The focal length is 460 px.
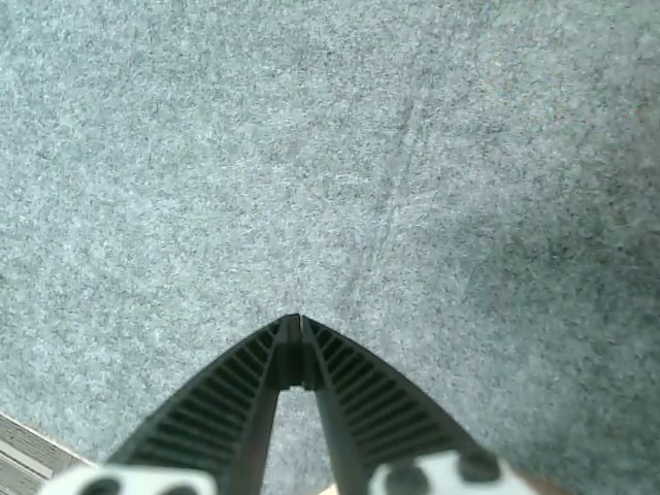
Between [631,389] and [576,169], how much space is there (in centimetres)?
10.1

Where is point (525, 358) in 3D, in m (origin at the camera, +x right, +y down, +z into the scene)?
(0.091, 0.051, 0.215)

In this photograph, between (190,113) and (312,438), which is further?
(190,113)

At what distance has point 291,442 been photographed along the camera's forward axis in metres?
0.237

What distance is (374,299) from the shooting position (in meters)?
0.234

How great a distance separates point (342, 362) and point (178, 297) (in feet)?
0.570

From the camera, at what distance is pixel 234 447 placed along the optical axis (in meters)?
0.085

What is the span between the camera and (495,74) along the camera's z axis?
0.228 meters

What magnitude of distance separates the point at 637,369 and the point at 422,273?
0.101 meters

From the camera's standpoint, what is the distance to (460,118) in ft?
0.756

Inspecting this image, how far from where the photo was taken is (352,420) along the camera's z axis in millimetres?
91

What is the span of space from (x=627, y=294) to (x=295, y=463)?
6.91 inches

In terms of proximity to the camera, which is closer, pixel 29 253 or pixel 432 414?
pixel 432 414

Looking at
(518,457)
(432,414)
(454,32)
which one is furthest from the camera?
(454,32)

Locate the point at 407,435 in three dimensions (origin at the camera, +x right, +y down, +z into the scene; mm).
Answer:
(15, 34, 86)

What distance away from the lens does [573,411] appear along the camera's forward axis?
20.9 centimetres

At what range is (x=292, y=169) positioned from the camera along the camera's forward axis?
0.249 m

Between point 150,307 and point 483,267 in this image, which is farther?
point 150,307

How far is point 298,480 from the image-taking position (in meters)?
0.234

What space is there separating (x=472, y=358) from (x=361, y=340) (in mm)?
54

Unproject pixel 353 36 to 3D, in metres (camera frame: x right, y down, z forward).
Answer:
(0.013, -0.112, 0.246)

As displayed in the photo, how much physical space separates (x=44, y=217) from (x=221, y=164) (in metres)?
0.119

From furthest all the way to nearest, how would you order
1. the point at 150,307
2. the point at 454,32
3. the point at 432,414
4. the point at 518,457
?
the point at 150,307, the point at 454,32, the point at 518,457, the point at 432,414
